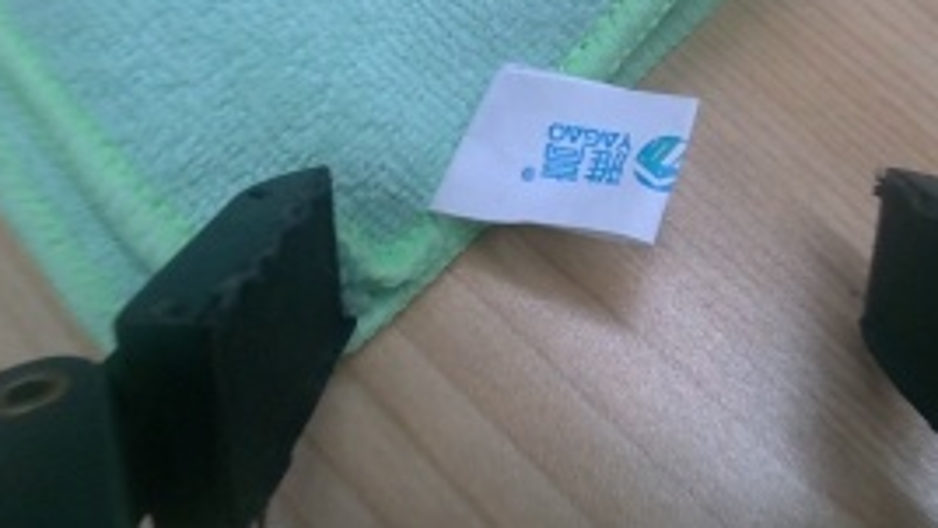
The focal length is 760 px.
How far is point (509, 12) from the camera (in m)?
0.096
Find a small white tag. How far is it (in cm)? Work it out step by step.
Location: (568, 162)
Edges: (463, 136), (676, 177)
Size in pixels = sqrt((676 - 463)**2 + (177 - 136)**2) = 217 px
Physical size ~ 2.6 cm
Distance from the camera = focal length * physical size / size in pixels = 760 * 2.6 / 217 = 9.1 cm
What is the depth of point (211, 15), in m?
0.100
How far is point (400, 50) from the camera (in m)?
0.096
